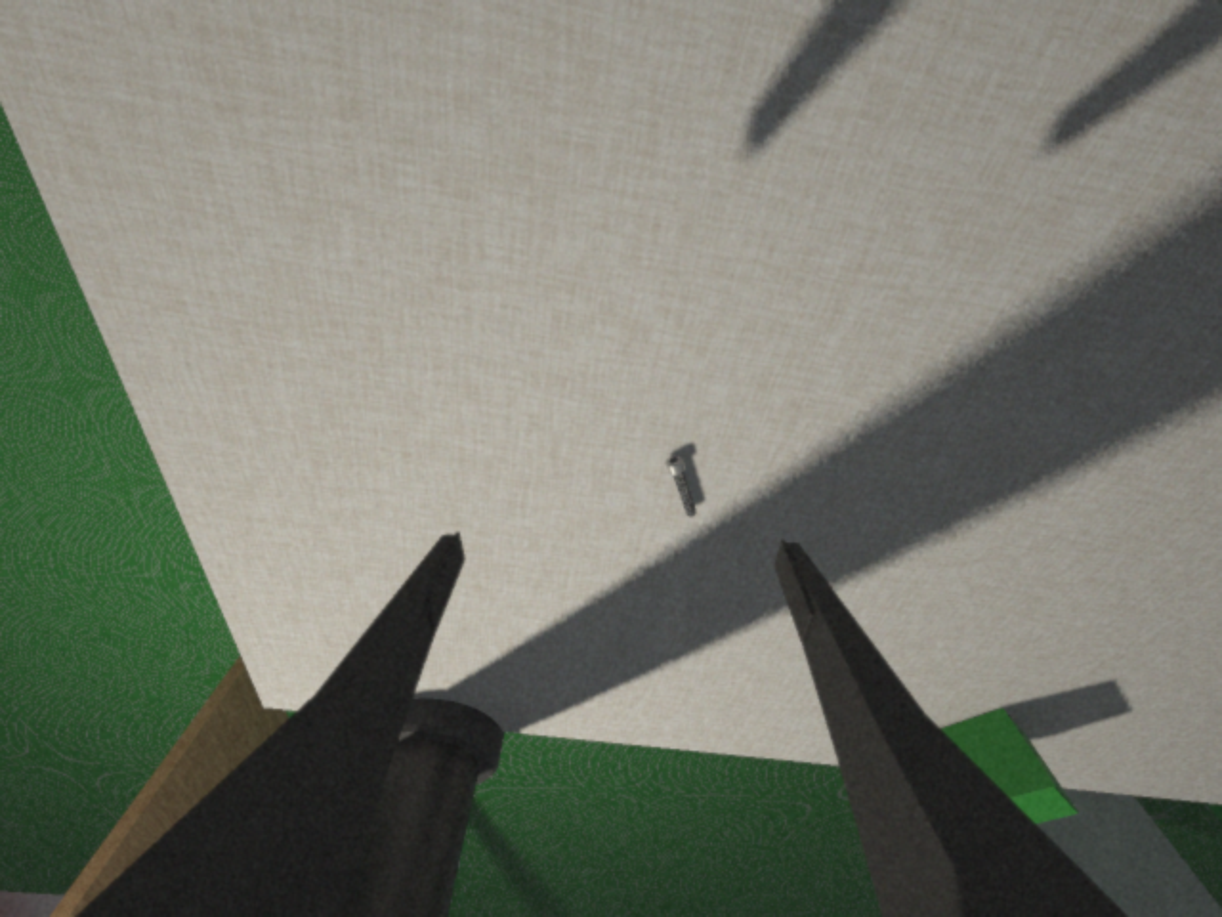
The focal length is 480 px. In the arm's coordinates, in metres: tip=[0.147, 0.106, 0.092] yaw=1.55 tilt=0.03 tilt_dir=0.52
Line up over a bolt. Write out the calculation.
Bolt: at (680, 484)
Where the gripper would land: (618, 391)
Offset right in the picture: about 0.028 m
Offset up in the picture: about -0.041 m
Picture right, in the arm's axes = (cos(yaw), sin(yaw)) = (cos(1.55), sin(1.55)) = (0.021, 1.000)
Picture up, in the arm's axes = (-sin(yaw), cos(yaw)) = (-1.000, 0.021)
Move = offset right * picture right + offset up * picture up = 0.028 * (0.021, 1.000) + (-0.041) * (-1.000, 0.021) = (0.042, 0.027) m
Goal = tip + move = (0.147, 0.106) + (0.042, 0.027) = (0.189, 0.133) m
Length of the move = sqrt(0.042^2 + 0.027^2) = 0.050 m
Lined up before the move (within 0.02 m)? 0.050 >= 0.02, so no
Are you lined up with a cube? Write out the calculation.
Cube: at (1012, 763)
Where the gripper would land: (618, 391)
Offset right in the picture: about 0.247 m
Offset up in the picture: about -0.235 m
Picture right, in the arm's axes = (cos(yaw), sin(yaw)) = (cos(1.55), sin(1.55)) = (0.021, 1.000)
Picture up, in the arm's axes = (-sin(yaw), cos(yaw)) = (-1.000, 0.021)
Move = offset right * picture right + offset up * picture up = 0.247 * (0.021, 1.000) + (-0.235) * (-1.000, 0.021) = (0.240, 0.242) m
Goal = tip + move = (0.147, 0.106) + (0.240, 0.242) = (0.387, 0.348) m
Length of the move = sqrt(0.240^2 + 0.242^2) = 0.341 m
Lined up (within 0.02 m)? 0.341 >= 0.02, so no
